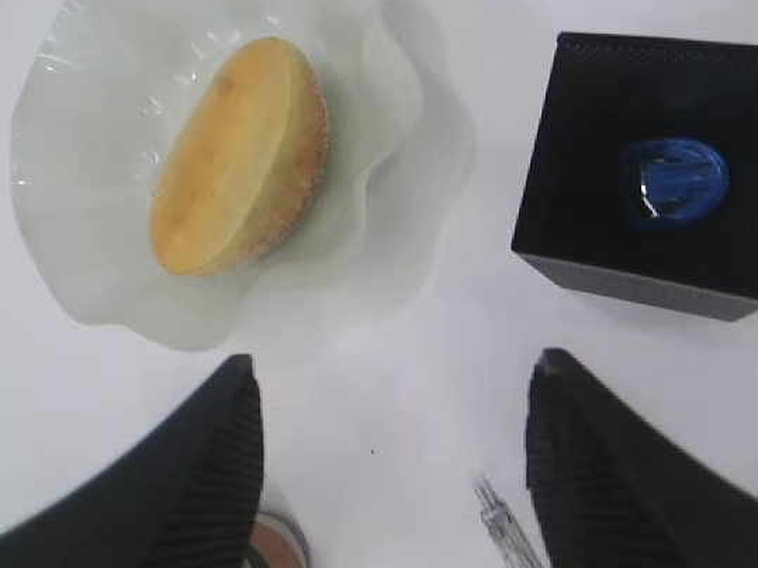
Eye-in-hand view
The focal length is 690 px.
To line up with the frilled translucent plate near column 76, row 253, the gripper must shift left.
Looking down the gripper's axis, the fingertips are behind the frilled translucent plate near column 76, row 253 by 20.9 centimeters.
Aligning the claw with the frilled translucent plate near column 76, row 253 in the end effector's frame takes 15.0 centimeters to the left and 8.0 centimeters down.
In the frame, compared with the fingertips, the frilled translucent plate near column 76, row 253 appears higher.
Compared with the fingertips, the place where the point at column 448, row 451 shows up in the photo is lower.
